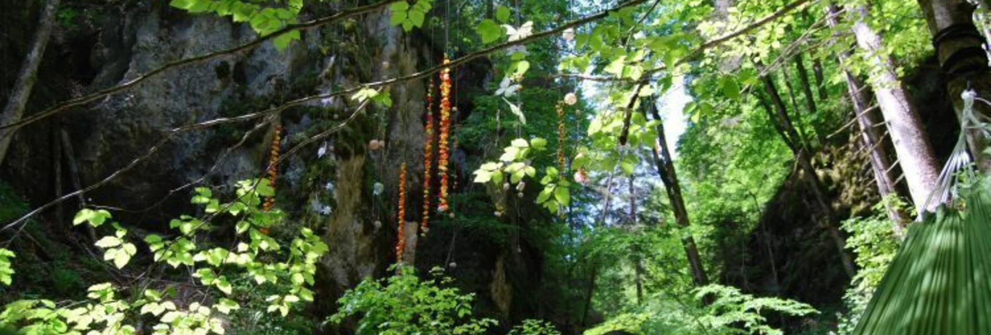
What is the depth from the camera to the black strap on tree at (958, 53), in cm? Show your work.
Opposite edges: (932, 42), (986, 42)
Actual span parallel to the image plane ≈ 16.6 cm
Apparent span = 986 − 932 = 54 px
Focal length ≈ 640 px
Depth = focal length × actual span / apparent span = 640 × 16.6 / 54 = 196.7 cm
